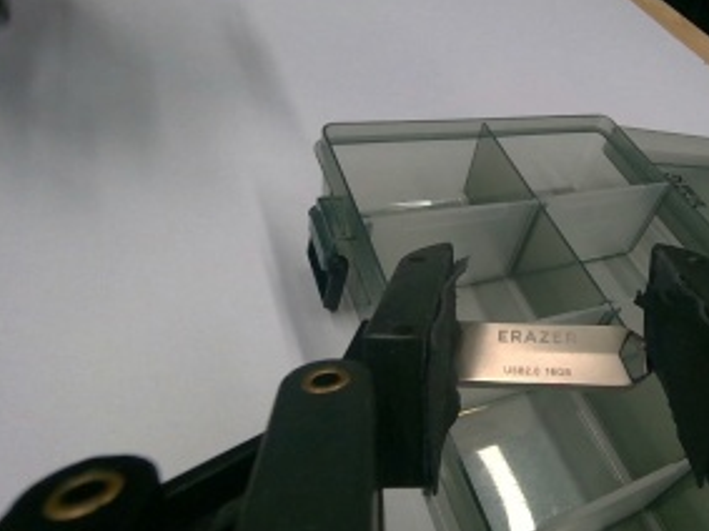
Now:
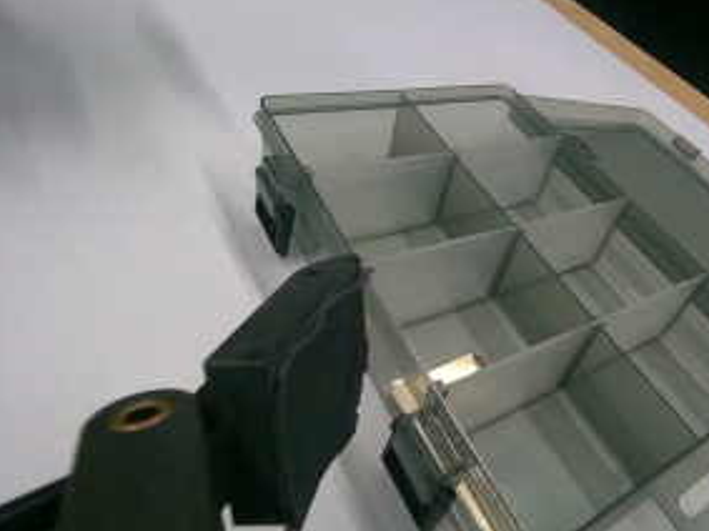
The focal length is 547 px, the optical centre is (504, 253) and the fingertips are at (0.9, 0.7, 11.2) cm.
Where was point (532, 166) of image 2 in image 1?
[629, 216]
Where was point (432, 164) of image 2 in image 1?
[513, 213]
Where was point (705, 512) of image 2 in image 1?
out of view
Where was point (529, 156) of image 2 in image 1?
[627, 205]
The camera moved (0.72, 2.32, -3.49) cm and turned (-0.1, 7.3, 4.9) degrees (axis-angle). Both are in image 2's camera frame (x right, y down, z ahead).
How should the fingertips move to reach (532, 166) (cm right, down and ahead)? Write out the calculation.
In image 1: (629, 216)
Lens distortion: small
Corrected for the turn = (629, 216) rotated by (0.1, -7.3, -4.9) degrees = (554, 208)
Disparity in y = 208 − 166 = 42 px
Pixels from centre = 208 − 253 = -45 px
Depth = (focal length × move down − pixels from centre × move ahead) ÷ disparity = (547 × 2.32 − (-45) × (-3.49)) ÷ 42 = (1269.04 − 157.05) ÷ 42 = 1111.99 ÷ 42 = 26.5 cm
Right of the camera = (x − centre x) × depth ÷ focal length = (532 − 504) × 26.5 ÷ 547 = 1.4 cm
Down from the camera = (y − centre y) × depth ÷ focal length = (166 − 253) × 26.5 ÷ 547 = -4.2 cm
From the fingertips = (right, down, depth) − fingertips = (1.4, -4.2, 26.5) − (0.9, 0.7, 11.2) = (0.5, -4.9, 15.3) cm
Between the fingers? no
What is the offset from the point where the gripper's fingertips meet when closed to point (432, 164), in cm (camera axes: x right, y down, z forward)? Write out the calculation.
In image 1: (513, 213)
Lens distortion: small
Corrected for the turn = (513, 213) rotated by (0.1, -7.3, -4.9) degrees = (440, 214)
Disparity in y = 214 − 164 = 50 px
Pixels from centre = 214 − 253 = -39 px
Depth = (focal length × move down − pixels from centre × move ahead) ÷ disparity = (547 × 2.32 − (-39) × (-3.49)) ÷ 50 = (1269.04 − 136.11) ÷ 50 = 1132.93 ÷ 50 = 22.7 cm
Right of the camera = (x − centre x) × depth ÷ focal length = (432 − 504) × 22.7 ÷ 547 = -3.0 cm
Down from the camera = (y − centre y) × depth ÷ focal length = (164 − 253) × 22.7 ÷ 547 = -3.7 cm
From the fingertips = (right, down, depth) − fingertips = (-3.0, -3.7, 22.7) − (0.9, 0.7, 11.2) = (-3.9, -4.4, 11.5) cm
Between the fingers? no
